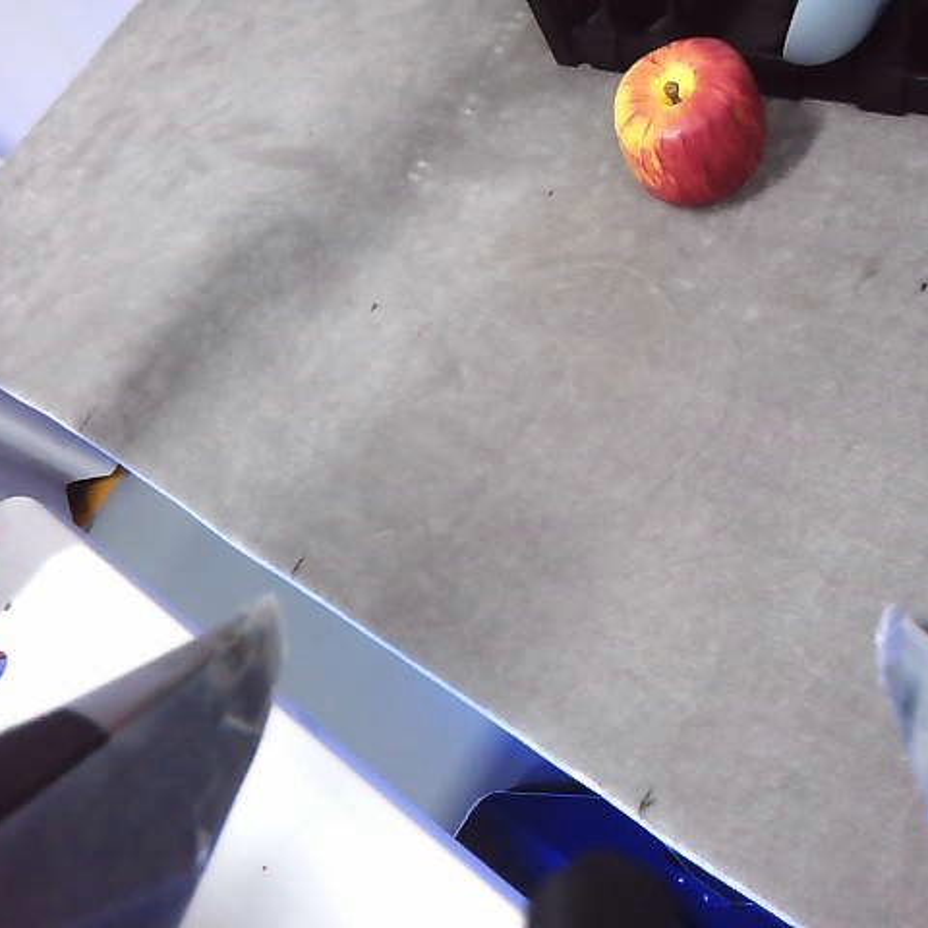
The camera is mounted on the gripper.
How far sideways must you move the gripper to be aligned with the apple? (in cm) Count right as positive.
+4.8
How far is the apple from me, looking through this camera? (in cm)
39.6
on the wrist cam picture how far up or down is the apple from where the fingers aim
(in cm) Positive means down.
-7.7
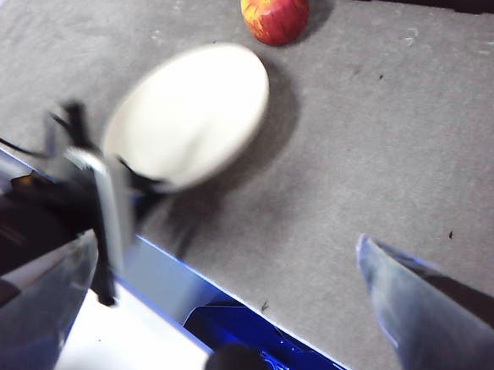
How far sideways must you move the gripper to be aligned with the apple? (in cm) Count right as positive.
+4.7
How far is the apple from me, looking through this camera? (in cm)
39.0
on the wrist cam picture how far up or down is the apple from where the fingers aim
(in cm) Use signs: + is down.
-8.7
